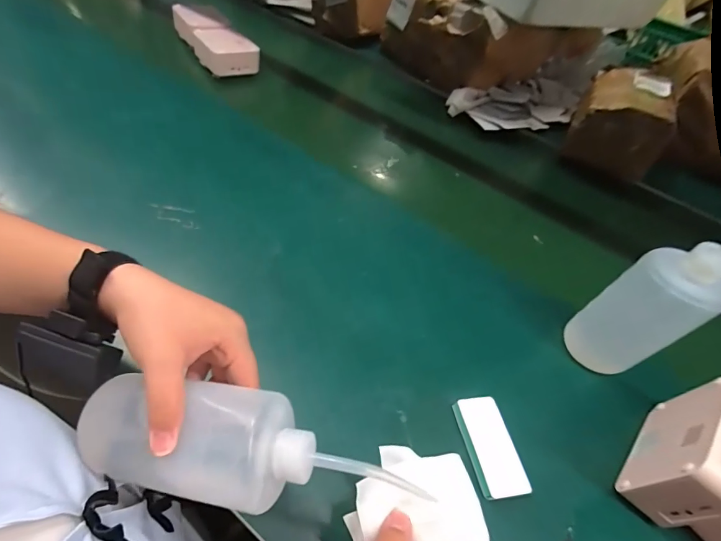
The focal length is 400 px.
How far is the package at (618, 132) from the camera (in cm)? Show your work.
Edges: (648, 71), (603, 174)
Physical span ~ 20.6 cm
Span in the image = sqrt((648 - 603)**2 + (174 - 71)**2) = 112 px
Distance = focal length * physical span / span in the image = 400 * 20.6 / 112 = 73.6 cm
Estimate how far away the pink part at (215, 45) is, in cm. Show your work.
Edges: (172, 6), (258, 72)
Physical span ~ 23.1 cm
Span in the image = sqrt((258 - 172)**2 + (72 - 6)**2) = 108 px
Distance = focal length * physical span / span in the image = 400 * 23.1 / 108 = 85.6 cm
